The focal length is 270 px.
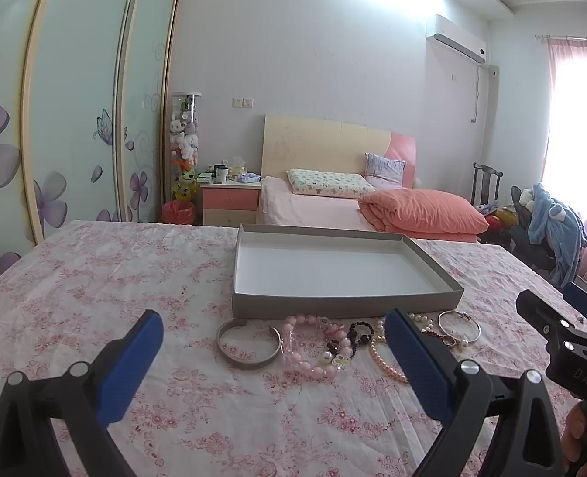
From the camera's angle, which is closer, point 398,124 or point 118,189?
point 118,189

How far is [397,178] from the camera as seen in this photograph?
234.8 centimetres

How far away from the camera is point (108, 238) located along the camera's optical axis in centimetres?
42.3

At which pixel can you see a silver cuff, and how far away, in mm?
(248, 344), 263 mm

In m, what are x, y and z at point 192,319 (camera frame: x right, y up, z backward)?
(-0.114, -0.093, -0.281)

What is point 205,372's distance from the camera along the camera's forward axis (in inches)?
8.59

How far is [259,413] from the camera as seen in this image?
188mm

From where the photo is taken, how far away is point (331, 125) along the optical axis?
2224 mm

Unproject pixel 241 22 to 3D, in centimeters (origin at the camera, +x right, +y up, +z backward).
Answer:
(-42.0, 190.2, -175.8)

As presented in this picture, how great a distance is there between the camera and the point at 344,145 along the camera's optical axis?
7.549 feet

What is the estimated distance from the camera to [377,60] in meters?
2.071

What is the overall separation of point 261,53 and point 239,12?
1.602ft

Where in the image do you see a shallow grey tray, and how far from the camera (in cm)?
[345, 302], 30.4 cm

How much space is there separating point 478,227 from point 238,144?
1.980 m

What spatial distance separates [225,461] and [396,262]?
1.410ft

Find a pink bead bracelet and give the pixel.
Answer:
(311,346)

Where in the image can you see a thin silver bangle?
(459, 324)

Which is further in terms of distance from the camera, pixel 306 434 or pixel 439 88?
pixel 439 88

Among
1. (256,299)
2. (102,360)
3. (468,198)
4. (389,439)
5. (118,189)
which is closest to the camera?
(102,360)

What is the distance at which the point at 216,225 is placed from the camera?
2.120 m

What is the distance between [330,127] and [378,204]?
1.042 m
